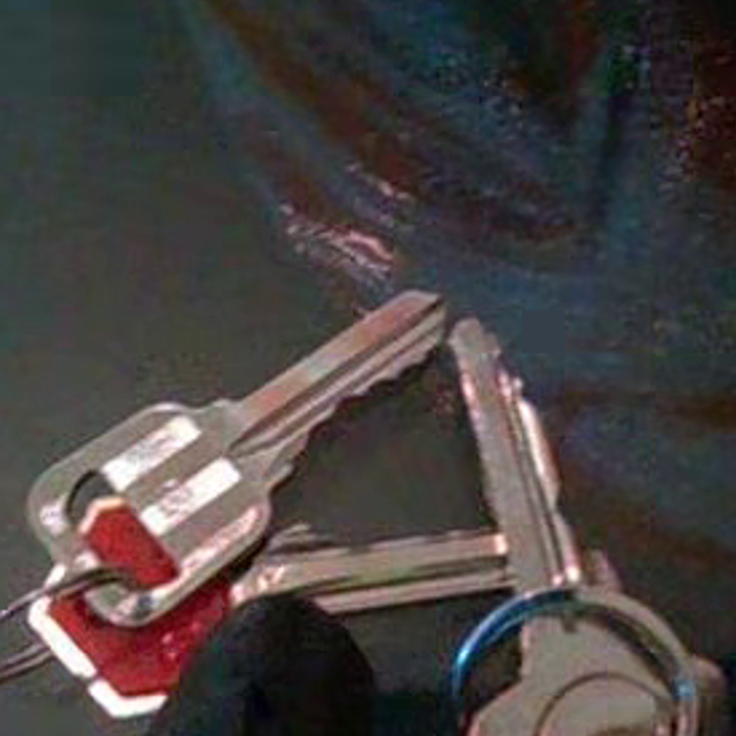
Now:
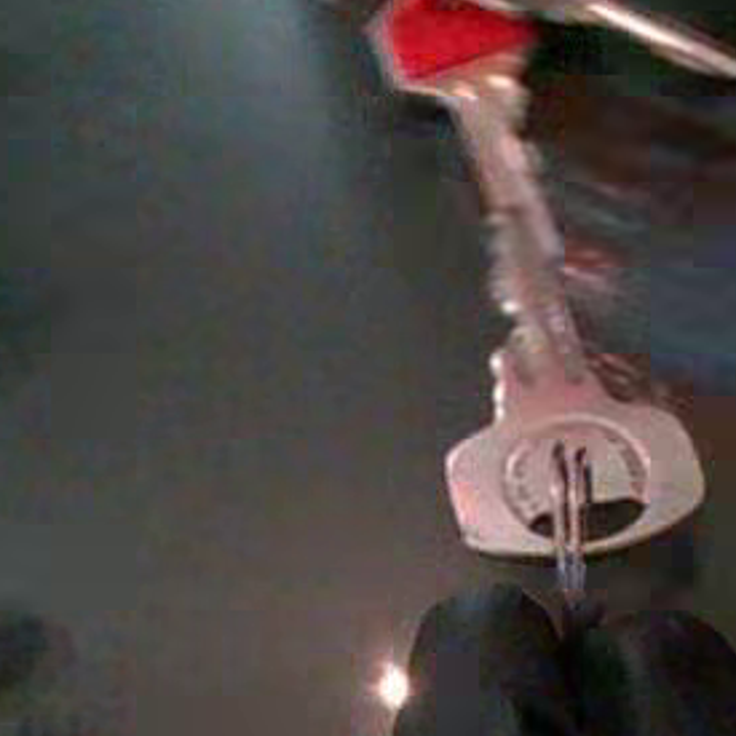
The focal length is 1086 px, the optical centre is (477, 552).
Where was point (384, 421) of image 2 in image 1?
hidden
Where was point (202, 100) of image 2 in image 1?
out of view
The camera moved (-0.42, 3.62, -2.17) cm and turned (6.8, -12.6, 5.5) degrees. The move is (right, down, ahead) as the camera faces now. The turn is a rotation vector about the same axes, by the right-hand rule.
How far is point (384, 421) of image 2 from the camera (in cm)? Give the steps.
Match in image 1: hidden, so can't triangulate
Depth ≈ 16.4 cm
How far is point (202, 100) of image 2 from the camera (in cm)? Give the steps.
Match in image 1: out of view, so can't triangulate
Depth ≈ 19.5 cm
